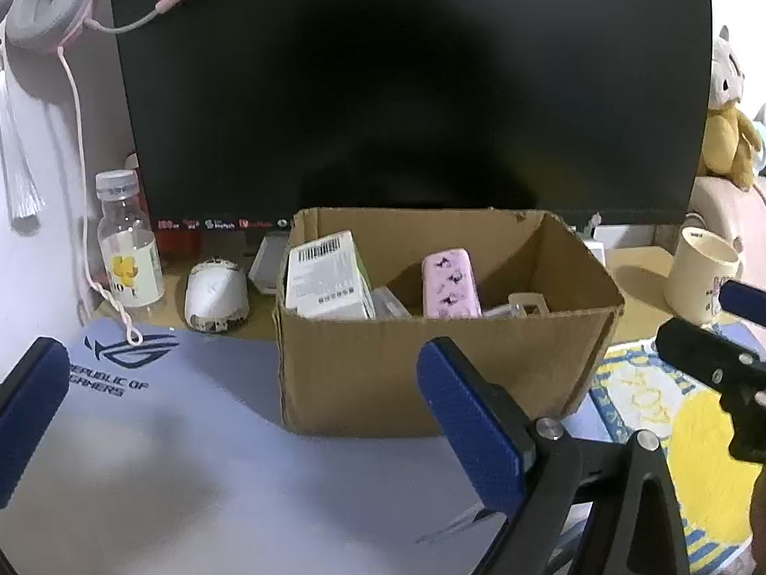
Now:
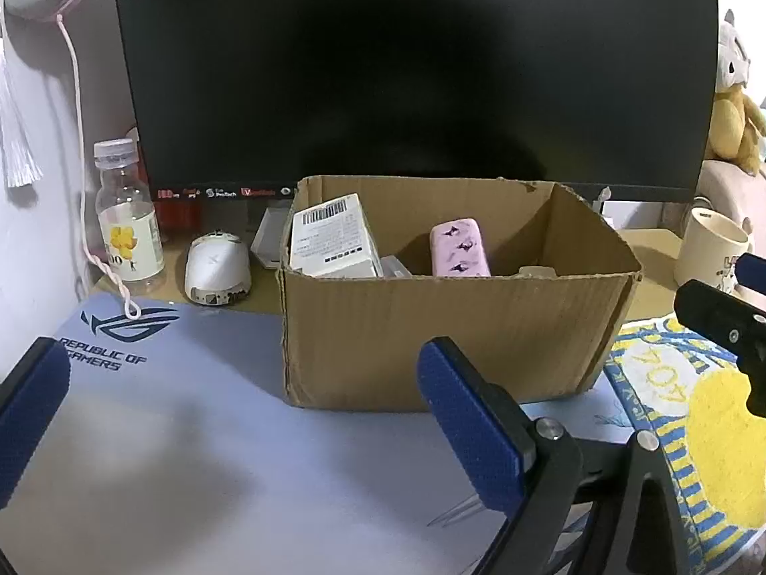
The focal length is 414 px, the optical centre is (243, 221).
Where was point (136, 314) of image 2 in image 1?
[138, 340]
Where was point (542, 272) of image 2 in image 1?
[529, 301]
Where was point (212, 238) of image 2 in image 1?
[211, 266]
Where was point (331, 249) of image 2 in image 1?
[325, 289]
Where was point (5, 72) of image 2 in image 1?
[7, 105]
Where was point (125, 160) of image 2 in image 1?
[126, 192]
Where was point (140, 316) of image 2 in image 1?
[141, 342]
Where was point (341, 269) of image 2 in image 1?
[334, 309]
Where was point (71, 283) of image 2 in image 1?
[73, 308]
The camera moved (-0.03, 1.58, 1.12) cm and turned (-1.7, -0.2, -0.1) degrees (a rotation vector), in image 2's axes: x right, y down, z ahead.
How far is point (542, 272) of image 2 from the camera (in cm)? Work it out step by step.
In image 1: (529, 301)
Lens distortion: too large to triangulate
Depth ≈ 28.3 cm
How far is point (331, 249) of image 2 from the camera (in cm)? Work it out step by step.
In image 1: (325, 289)
Lens distortion: small
Without the rotation = (325, 289) rotated by (1.7, 0.2, 0.1) degrees = (326, 277)
Parallax in y = 277 − 249 = 28 px
Pixels from centre = 277 − 221 = 56 px
Depth = (focal length × move down − pixels from centre × move ahead) / parallax = (414 × 1.58 − 56 × 1.12) / 28 = (654.12 − 62.72) / 28 = 591.4 / 28 = 21.1 cm
